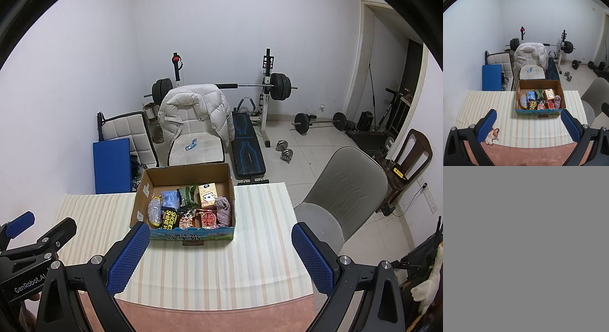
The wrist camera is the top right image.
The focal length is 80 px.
What is the distance between the blue packet at (530, 94) and the orange carton at (549, 94), measured point to point?
A. 14.1 cm B. 27.1 cm C. 7.3 cm

A.

How far apart, point to point, are the open cardboard box at (539, 112) and the barbell rack at (546, 45)?
A. 96.3 cm B. 257.4 cm C. 420.9 cm D. 157.4 cm

D.

depth of the table at (528, 127)
A. 22.0 cm B. 47.3 cm C. 15.0 cm D. 32.2 cm

B.

Between the pinkish-purple cloth at (557, 102) and the white puffer jacket at (535, 51), which is further from where the shot was taken?
A. the pinkish-purple cloth B. the white puffer jacket

B.

How far from the black packet at (532, 105) is the white puffer jacket at (535, 51)?
A. 100.9 cm B. 61.8 cm

A.

In terms of distance to the camera, which is greater: the cat sticker at (492, 135) or the orange carton at (549, 94)?
A. the cat sticker B. the orange carton

B.

Can you tell me whether the green packet at (538, 94) or the barbell rack at (546, 45) is closer to the camera?
A. the green packet B. the barbell rack

A.

